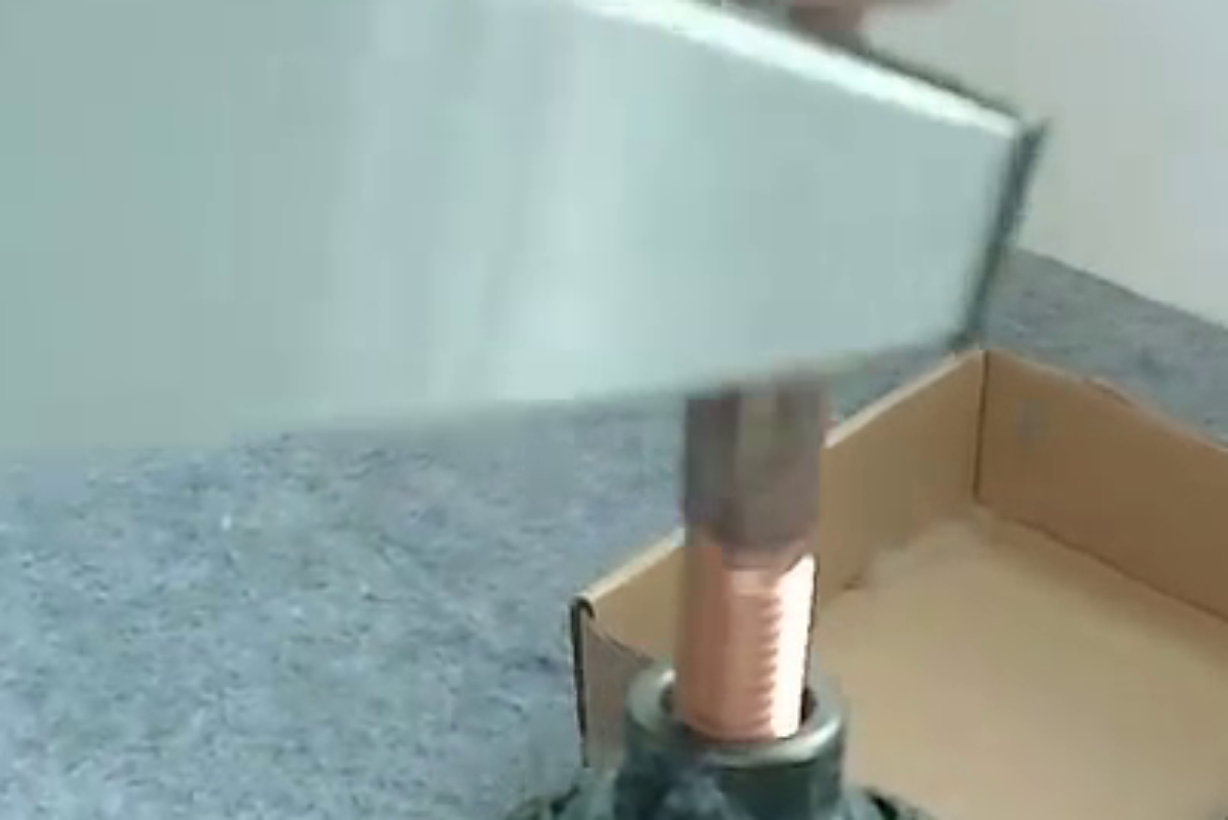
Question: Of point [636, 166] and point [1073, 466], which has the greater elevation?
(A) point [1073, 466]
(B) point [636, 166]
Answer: B

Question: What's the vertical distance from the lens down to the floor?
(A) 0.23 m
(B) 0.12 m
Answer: A

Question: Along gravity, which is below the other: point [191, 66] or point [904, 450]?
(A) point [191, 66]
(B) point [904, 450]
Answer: B

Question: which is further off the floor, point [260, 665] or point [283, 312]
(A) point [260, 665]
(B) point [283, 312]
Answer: B

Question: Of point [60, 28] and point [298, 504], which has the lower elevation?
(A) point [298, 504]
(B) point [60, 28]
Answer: A

